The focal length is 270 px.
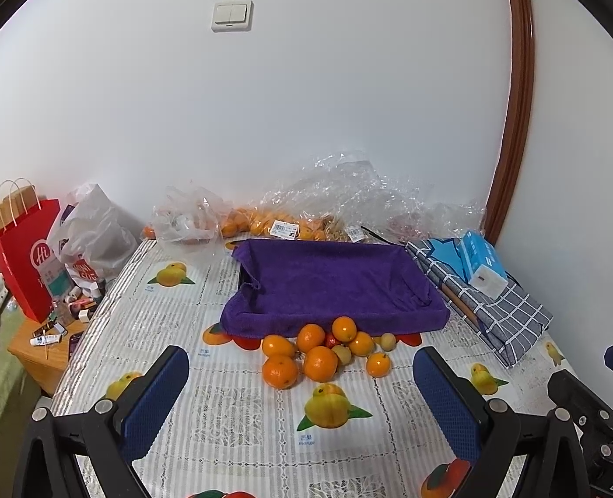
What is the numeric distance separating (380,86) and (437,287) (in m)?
0.481

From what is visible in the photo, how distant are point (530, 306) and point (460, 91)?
1.878 feet

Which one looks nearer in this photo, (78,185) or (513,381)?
(513,381)

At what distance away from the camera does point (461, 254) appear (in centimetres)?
56.0

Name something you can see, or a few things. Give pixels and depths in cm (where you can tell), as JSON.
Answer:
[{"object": "purple towel", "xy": [332, 283], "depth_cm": 47.2}, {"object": "red paper bag", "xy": [22, 256]}]

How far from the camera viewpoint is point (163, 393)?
0.076m

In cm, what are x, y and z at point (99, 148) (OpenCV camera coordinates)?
(-54.9, -28.6, 52.9)

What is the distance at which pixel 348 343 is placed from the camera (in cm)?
33.6

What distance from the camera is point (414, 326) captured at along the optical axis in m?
0.381

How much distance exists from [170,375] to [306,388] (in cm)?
24.5

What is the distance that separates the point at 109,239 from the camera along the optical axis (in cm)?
51.5

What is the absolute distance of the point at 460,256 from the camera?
1.853ft

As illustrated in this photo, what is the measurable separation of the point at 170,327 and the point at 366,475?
0.319 m

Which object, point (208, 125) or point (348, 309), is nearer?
point (348, 309)

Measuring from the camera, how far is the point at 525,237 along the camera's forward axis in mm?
605

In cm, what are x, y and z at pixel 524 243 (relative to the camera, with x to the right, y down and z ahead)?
(65.0, -3.4, 60.7)

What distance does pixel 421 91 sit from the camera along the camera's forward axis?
0.558 metres
